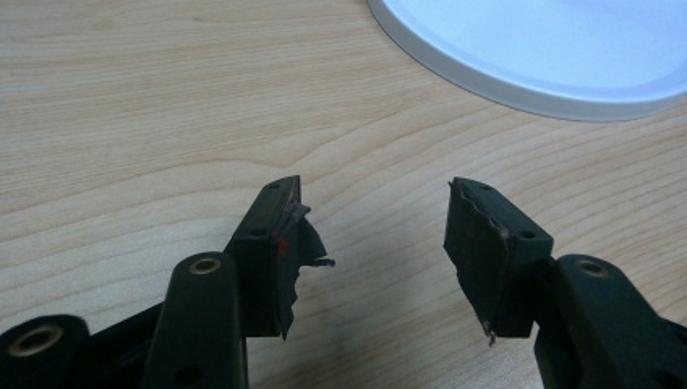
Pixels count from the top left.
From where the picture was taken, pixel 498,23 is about 20 cm away.
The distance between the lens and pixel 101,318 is 11 cm.
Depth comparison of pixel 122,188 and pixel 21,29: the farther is pixel 21,29.
